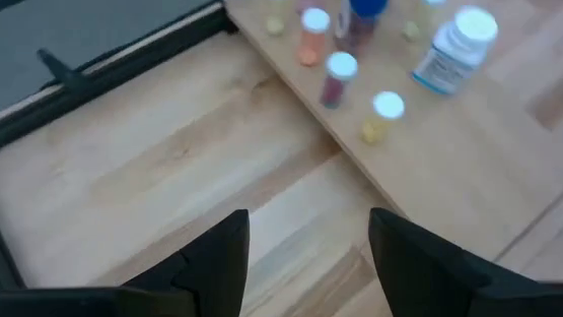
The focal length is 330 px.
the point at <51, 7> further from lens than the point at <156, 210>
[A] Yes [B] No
[A]

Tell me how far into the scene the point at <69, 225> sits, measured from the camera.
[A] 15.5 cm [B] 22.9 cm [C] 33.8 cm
[C]

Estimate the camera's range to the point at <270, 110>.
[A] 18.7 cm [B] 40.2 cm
[B]

